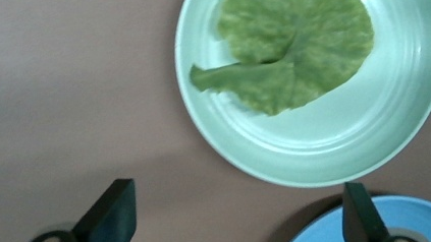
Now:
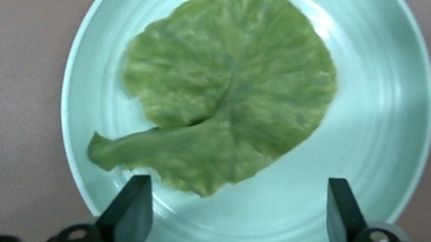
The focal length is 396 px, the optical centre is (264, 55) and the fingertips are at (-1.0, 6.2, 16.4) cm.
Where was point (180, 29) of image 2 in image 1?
out of view
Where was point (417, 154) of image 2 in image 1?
[426, 102]
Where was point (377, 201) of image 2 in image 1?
[393, 133]
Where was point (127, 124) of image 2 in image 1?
[215, 59]
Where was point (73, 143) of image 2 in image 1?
[182, 69]
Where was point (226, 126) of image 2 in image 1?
[291, 66]
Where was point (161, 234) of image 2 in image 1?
[238, 138]
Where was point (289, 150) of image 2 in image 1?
[332, 89]
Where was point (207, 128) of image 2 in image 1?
[279, 66]
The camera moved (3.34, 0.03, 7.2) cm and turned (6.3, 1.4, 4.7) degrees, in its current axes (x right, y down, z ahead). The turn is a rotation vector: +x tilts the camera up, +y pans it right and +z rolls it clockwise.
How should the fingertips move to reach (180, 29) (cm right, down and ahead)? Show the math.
Match in image 1: out of view, so can't triangulate
Depth: about 21.8 cm
Right of the camera = (x - centre x) * depth / focal length = (180 - 264) * 21.8 / 396 = -4.6 cm
Down from the camera = (y - centre y) * depth / focal length = (29 - 55) * 21.8 / 396 = -1.4 cm
From the fingertips = (right, down, depth) - fingertips = (-4.6, -1.4, 21.8) - (-1.0, 6.2, 16.4) = (-3.6, -7.6, 5.4) cm
Between the fingers? no
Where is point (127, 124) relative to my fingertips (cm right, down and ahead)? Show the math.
Match in image 1: (215, 59)
Lens distortion: small
With the camera's turn undone = (215, 59) rotated by (-6.3, -1.4, -4.7) degrees = (207, 107)
Parallax in x = 207 - 127 = 80 px
Pixels from centre = 207 - 264 = -57 px
Depth = (focal length * move right - pixels from centre * move ahead) / parallax = (396 * 3.34 - (-57) * 7.2) / 80 = (1322.64 - (-410.4)) / 80 = 1733.04 / 80 = 21.7 cm
Right of the camera = (x - centre x) * depth / focal length = (127 - 264) * 21.7 / 396 = -7.5 cm
Down from the camera = (y - centre y) * depth / focal length = (124 - 55) * 21.7 / 396 = 3.8 cm
From the fingertips = (right, down, depth) - fingertips = (-7.5, 3.8, 21.7) - (-1.0, 6.2, 16.4) = (-6.5, -2.4, 5.3) cm
Between the fingers? no
